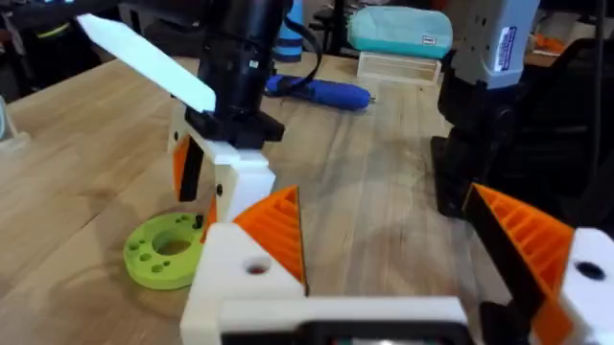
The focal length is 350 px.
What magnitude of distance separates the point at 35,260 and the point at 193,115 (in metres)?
0.220

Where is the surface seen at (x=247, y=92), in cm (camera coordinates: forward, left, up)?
(26.9, 4.3, 6.4)

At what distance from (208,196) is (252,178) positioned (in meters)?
0.179

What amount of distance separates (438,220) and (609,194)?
0.714 feet

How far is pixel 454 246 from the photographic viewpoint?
1.281ft

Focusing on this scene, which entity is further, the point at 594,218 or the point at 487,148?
the point at 487,148

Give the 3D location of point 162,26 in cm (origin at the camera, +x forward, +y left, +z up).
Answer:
(81.4, 33.0, 34.9)

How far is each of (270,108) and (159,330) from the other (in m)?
0.441

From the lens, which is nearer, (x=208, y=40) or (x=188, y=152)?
(x=208, y=40)

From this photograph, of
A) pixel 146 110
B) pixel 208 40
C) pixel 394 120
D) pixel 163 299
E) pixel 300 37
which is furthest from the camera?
pixel 300 37

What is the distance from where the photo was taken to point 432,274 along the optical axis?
0.356m

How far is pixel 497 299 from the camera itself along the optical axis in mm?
336

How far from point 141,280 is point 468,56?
405mm

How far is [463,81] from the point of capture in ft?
1.307

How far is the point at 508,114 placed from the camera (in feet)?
1.258

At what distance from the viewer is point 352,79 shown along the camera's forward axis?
811 mm

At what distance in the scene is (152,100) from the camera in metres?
0.637

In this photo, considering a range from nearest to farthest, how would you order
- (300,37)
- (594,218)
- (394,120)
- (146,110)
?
(594,218) → (146,110) → (394,120) → (300,37)

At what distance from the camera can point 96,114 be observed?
1.891 ft

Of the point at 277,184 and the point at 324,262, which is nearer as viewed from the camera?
the point at 324,262

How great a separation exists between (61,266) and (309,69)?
66.9 cm

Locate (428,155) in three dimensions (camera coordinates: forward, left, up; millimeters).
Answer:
(552, -196, 32)

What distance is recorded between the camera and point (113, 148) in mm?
500
